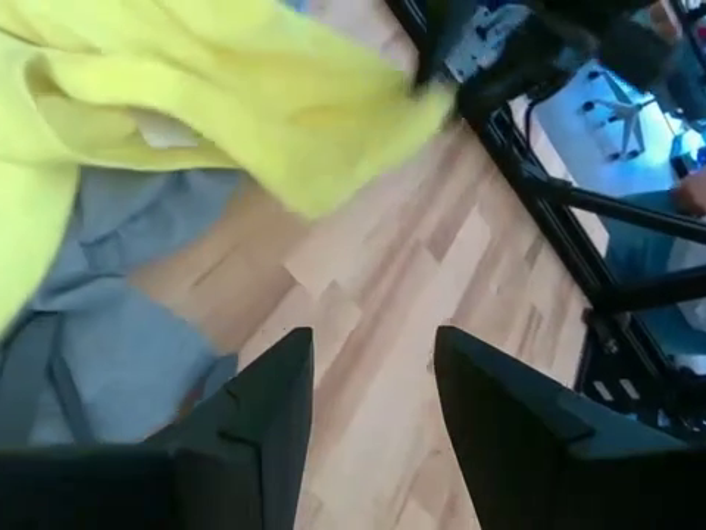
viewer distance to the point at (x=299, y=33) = 12.2 inches.
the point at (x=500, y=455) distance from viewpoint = 3.0 inches.
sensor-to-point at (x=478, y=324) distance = 21.4 inches.
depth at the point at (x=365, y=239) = 18.2 inches.
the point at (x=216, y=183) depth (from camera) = 13.8 inches.
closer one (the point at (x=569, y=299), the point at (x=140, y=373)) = The point at (x=140, y=373).
